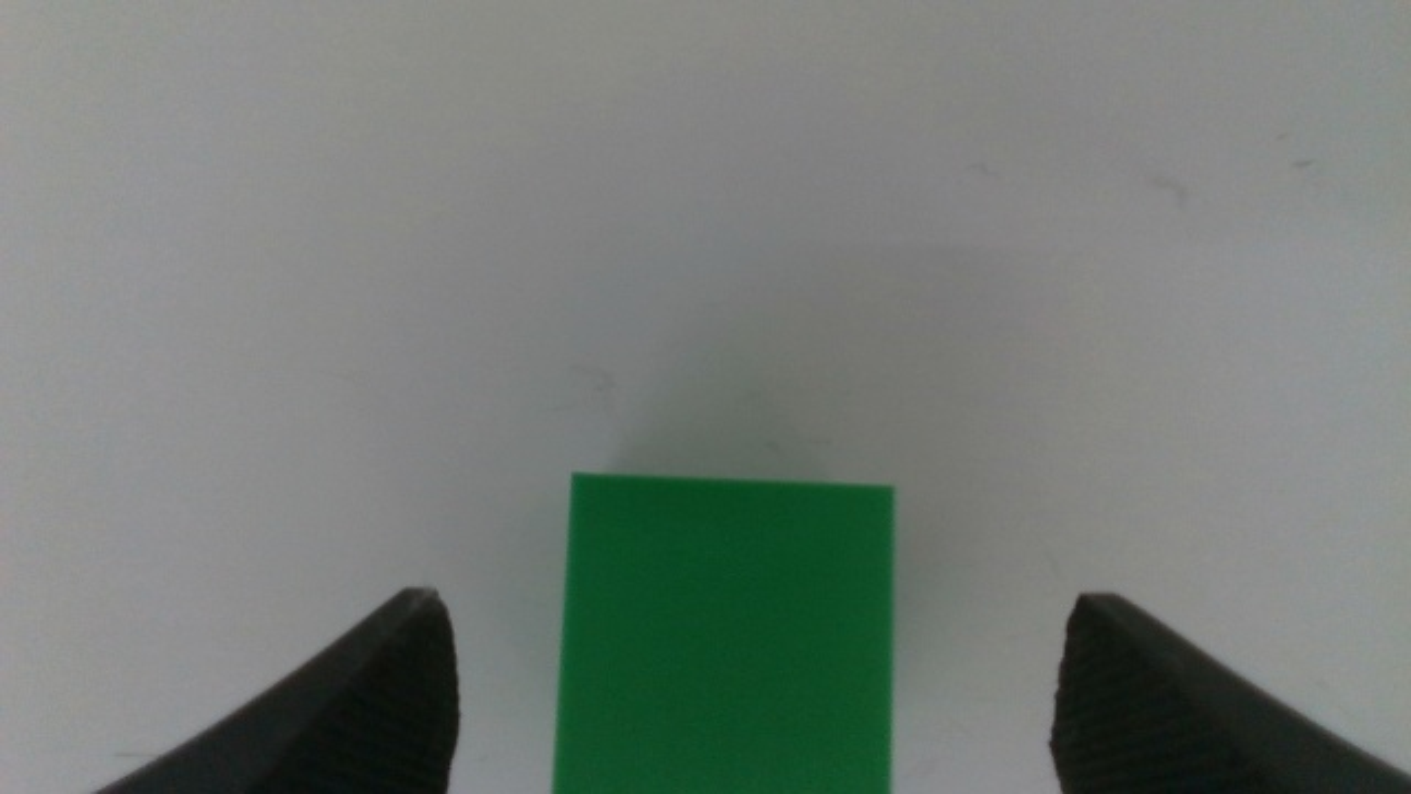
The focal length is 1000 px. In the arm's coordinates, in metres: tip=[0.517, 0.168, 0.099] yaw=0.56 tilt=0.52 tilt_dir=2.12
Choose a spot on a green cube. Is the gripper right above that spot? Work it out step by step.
Green cube: pixel (728, 607)
Spot straight below the gripper: (750, 644)
Gap right in the picture ~ -0.004 m
Gap up in the picture ~ 0.005 m
Picture right, in the arm's axes = (cos(yaw), sin(yaw)) = (cos(0.56), sin(0.56)) = (0.847, 0.531)
Picture up, in the arm's axes = (-sin(yaw), cos(yaw)) = (-0.531, 0.847)
Move = gap right * picture right + gap up * picture up = -0.004 * (0.847, 0.531) + 0.005 * (-0.531, 0.847) = (-0.006, 0.002) m
Target = tip + move = (0.517, 0.168) + (-0.006, 0.002) = (0.511, 0.170) m
Length of the move = sqrt((-0.006)**2 + 0.002**2) = 0.006 m
Lined up (within 0.02 m)? 0.006 < 0.02, so yes
